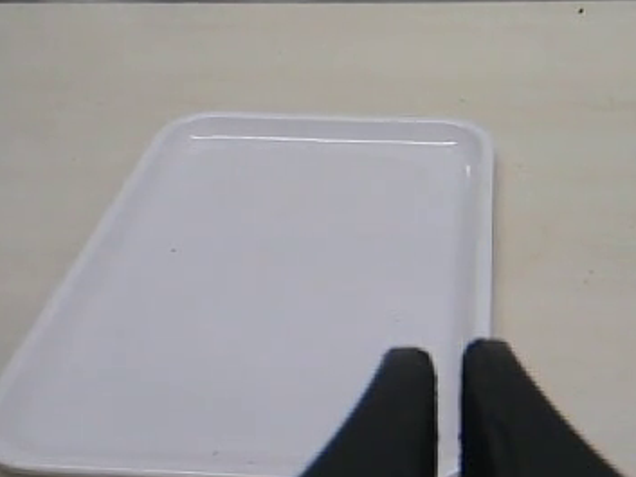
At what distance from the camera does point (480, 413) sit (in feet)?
0.31

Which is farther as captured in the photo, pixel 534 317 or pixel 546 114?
pixel 546 114

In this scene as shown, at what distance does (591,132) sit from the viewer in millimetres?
552

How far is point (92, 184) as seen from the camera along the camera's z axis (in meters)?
0.54

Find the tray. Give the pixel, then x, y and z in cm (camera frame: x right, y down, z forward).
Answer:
(236, 292), at (-3.9, 2.6, 44.6)

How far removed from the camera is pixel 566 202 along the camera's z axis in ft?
1.60

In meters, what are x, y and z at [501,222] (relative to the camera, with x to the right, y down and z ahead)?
(0.101, -0.009, 0.479)

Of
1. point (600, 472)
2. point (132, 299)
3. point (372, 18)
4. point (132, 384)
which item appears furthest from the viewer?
point (372, 18)

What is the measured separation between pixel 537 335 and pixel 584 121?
212mm

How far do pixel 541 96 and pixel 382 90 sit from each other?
0.361 ft

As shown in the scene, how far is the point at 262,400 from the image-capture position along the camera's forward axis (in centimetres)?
38.6

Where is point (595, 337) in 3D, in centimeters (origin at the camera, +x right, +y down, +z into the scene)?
(12.8, 4.6, 40.1)

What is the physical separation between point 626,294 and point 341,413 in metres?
0.15

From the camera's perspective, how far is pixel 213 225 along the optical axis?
49.4 cm

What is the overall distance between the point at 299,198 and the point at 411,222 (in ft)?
0.22

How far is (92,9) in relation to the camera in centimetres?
76.7

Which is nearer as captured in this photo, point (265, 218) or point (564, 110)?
point (265, 218)

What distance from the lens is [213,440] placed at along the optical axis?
371mm
